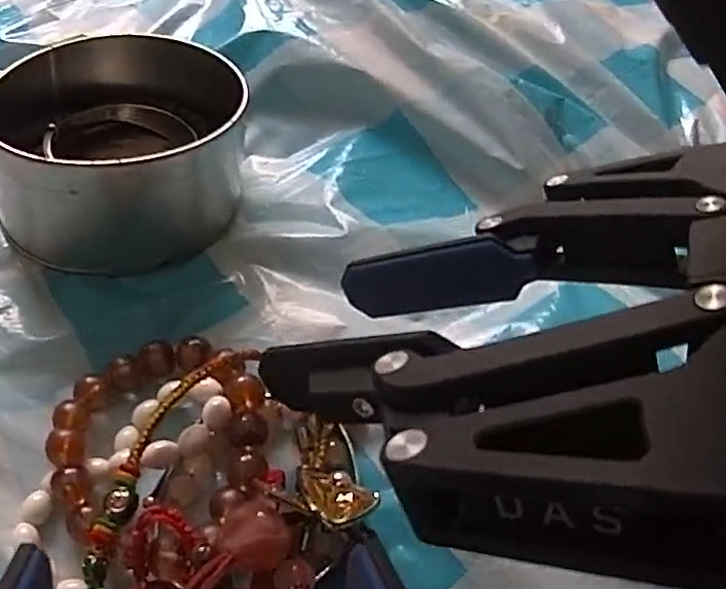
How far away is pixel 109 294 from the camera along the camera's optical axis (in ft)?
0.665

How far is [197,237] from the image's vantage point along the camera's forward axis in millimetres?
218

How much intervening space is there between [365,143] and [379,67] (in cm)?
4.0

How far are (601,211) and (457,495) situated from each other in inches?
3.47

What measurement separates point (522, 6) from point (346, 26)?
0.450 feet

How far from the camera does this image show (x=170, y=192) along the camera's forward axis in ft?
0.643

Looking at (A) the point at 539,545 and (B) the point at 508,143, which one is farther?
(B) the point at 508,143

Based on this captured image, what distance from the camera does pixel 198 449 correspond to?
16.6cm

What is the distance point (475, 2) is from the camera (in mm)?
350

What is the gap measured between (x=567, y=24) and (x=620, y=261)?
261mm

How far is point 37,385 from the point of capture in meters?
0.172

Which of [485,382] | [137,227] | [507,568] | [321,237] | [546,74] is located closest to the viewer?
[485,382]

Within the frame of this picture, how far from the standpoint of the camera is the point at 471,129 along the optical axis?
10.56 inches

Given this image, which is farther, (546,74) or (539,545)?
(546,74)

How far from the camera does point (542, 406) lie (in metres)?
0.090

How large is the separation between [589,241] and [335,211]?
0.109 m

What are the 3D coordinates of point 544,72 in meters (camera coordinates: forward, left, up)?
(0.301, -0.096, 0.113)

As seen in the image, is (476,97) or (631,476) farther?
(476,97)

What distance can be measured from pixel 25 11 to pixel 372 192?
0.240 metres

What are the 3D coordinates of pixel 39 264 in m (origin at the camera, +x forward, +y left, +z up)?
(0.204, 0.113, 0.013)

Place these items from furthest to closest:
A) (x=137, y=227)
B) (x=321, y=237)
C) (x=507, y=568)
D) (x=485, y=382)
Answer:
(x=321, y=237)
(x=137, y=227)
(x=507, y=568)
(x=485, y=382)

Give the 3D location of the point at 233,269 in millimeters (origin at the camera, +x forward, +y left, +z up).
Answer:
(219, 45, 9)

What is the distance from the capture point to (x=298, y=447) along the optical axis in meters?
0.173
